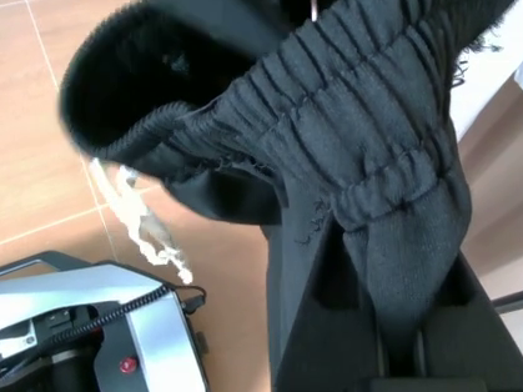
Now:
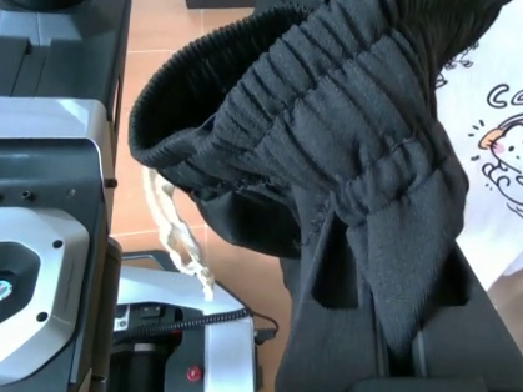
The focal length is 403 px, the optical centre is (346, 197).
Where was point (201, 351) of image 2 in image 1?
[129, 340]
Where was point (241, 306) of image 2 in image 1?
[159, 284]
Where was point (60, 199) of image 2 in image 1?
out of view
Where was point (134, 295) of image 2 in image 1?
[32, 308]
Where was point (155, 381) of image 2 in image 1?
[87, 385]
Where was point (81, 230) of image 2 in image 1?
out of view
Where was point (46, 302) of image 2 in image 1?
out of view
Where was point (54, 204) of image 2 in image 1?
out of view
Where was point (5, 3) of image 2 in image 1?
out of view
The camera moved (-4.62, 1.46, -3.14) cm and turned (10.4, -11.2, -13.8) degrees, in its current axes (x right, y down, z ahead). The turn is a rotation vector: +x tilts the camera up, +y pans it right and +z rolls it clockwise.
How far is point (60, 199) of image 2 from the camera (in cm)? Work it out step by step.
Same point in image 1: out of view, so can't triangulate
Estimated depth ≈ 38.1 cm
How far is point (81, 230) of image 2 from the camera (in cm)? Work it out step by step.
Same point in image 1: out of view, so can't triangulate
Estimated depth ≈ 36.6 cm
